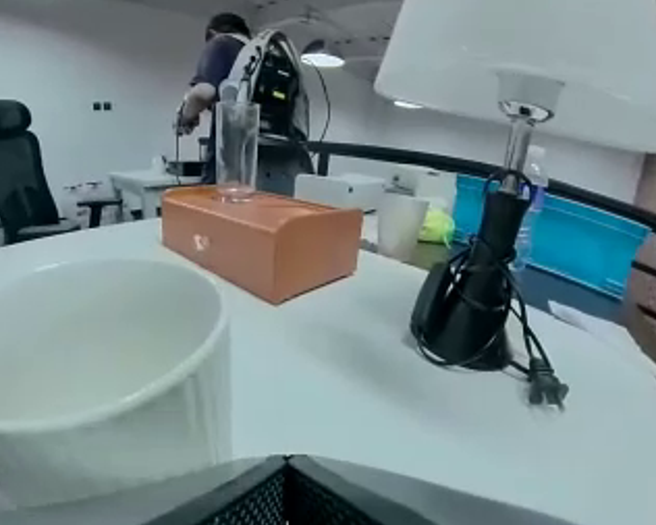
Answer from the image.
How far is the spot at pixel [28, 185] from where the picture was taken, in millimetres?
Approximately 1046 mm.
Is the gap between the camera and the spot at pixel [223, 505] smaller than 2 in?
Nope
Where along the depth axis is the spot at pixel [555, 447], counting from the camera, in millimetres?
It's about 164 mm away.
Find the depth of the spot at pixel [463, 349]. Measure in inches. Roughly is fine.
About 10 in.
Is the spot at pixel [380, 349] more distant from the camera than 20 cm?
Yep
